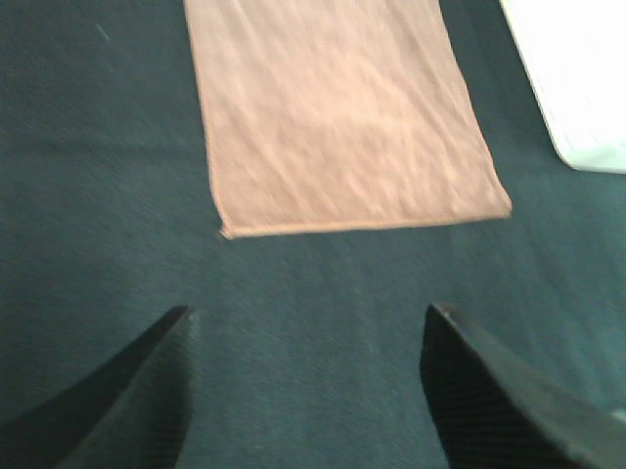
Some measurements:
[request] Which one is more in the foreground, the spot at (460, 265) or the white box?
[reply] spot at (460, 265)
